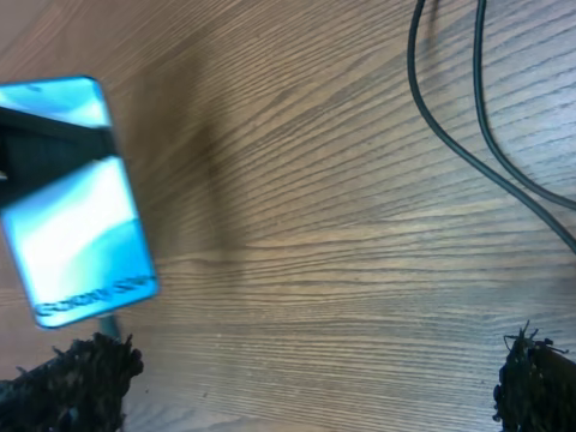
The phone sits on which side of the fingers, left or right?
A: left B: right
A
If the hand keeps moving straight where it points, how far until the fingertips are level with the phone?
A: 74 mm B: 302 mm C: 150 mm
C
